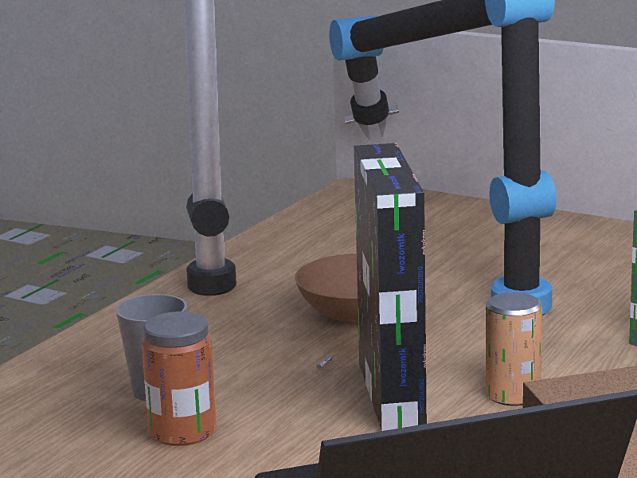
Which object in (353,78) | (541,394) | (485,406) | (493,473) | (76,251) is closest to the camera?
(493,473)

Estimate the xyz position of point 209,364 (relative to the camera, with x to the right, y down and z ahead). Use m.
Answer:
(-0.123, 0.142, 1.831)

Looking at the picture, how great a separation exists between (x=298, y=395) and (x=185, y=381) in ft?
0.64

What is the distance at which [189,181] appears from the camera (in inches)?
195.17

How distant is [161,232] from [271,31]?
779 mm

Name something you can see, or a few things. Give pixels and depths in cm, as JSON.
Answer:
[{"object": "jar", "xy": [179, 378], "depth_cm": 180.9}]

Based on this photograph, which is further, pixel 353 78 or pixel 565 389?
pixel 353 78

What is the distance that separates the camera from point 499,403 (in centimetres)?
191.9

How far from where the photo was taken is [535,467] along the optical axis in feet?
5.06

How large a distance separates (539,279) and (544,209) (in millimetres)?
104

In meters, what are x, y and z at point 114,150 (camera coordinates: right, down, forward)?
(-0.636, -0.276, 5.025)

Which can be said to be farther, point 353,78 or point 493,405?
point 353,78

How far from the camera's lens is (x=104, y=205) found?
5.11m

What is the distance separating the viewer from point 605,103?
2.48 m

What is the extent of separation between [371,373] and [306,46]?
2831 mm

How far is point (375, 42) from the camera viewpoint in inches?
95.13

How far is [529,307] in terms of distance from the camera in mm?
1879

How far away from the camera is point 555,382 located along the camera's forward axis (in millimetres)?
1826
